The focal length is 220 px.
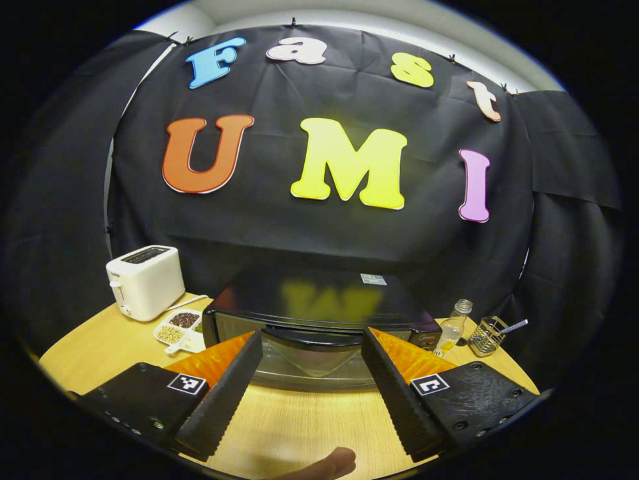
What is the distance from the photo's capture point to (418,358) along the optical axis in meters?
0.093

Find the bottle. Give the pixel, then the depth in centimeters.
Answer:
(450,326), 32.4 centimeters

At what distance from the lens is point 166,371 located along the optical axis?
6.1cm

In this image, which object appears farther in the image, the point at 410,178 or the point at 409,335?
the point at 410,178

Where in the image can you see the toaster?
(145, 290)

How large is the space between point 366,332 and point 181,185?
0.659 metres

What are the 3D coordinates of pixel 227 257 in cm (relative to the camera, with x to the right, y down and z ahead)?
(-26.9, 5.6, 58.4)

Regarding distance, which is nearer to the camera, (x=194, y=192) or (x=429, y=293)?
(x=194, y=192)

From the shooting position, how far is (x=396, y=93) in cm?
53.2

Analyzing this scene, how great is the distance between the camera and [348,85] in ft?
1.724

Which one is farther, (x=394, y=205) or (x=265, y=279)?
(x=394, y=205)

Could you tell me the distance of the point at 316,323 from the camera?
0.763 feet

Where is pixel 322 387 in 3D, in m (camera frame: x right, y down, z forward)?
(0.006, 0.275, 0.271)

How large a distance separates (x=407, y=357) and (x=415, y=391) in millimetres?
37

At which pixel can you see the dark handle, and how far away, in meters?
(312, 336), 0.211 meters

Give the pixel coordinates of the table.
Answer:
(112,336)

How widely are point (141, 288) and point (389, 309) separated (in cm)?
49.8

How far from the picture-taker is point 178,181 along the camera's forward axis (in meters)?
0.529

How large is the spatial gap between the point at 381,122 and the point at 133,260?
0.828m

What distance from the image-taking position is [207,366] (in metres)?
0.082

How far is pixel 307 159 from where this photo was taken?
0.554 m
